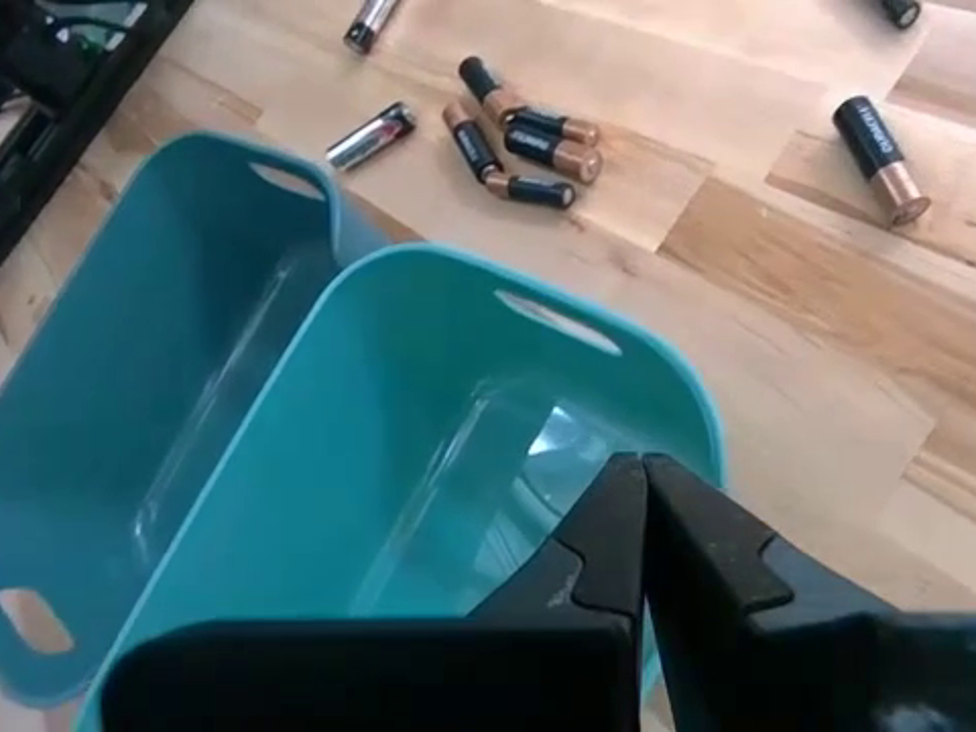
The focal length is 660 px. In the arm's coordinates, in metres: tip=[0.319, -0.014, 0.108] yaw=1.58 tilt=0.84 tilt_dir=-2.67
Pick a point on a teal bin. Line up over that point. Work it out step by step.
Teal bin: pixel (462, 387)
Spot straight below the gripper: (783, 548)
Offset right in the image ≈ -0.112 m
Offset up in the image ≈ 0.064 m
Image right, in the arm's axes = (cos(yaw), sin(yaw)) = (cos(1.58), sin(1.58)) = (-0.009, 1.000)
Image up, in the arm's axes = (-sin(yaw), cos(yaw)) = (-1.000, -0.009)
Move = offset right × image right + offset up × image up = -0.112 × (-0.009, 1.000) + 0.064 × (-1.000, -0.009) = (-0.063, -0.113) m
New position = tip + move = (0.319, -0.014) + (-0.063, -0.113) = (0.256, -0.127) m
Length of the move = √((-0.063)² + (-0.113)²) = 0.129 m
Lined up already (within 0.02 m)? 0.129 ≥ 0.02, so no
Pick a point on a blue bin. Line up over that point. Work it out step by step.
Blue bin: pixel (222, 247)
Spot straight below the gripper: (783, 548)
Offset right in the image ≈ -0.236 m
Offset up in the image ≈ 0.143 m
Image right, in the arm's axes = (cos(yaw), sin(yaw)) = (cos(1.58), sin(1.58)) = (-0.009, 1.000)
Image up, in the arm's axes = (-sin(yaw), cos(yaw)) = (-1.000, -0.009)
Move = offset right × image right + offset up × image up = -0.236 × (-0.009, 1.000) + 0.143 × (-1.000, -0.009) = (-0.141, -0.237) m
New position = tip + move = (0.319, -0.014) + (-0.141, -0.237) = (0.178, -0.251) m
Length of the move = √((-0.141)² + (-0.237)²) = 0.276 m
Lined up already (within 0.02 m)? 0.276 ≥ 0.02, so no
